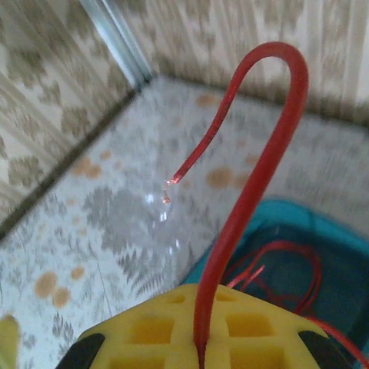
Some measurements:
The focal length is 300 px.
Need depth of the spot at pixel (319,76) from the camera. In inches, please. Around 15.8 inches
depth of the spot at pixel (90,164)
In inches, please. Around 22.4 inches
Please tell me the depth of the spot at pixel (40,341) as seen from the camera. In inches, please. Around 16.0 inches
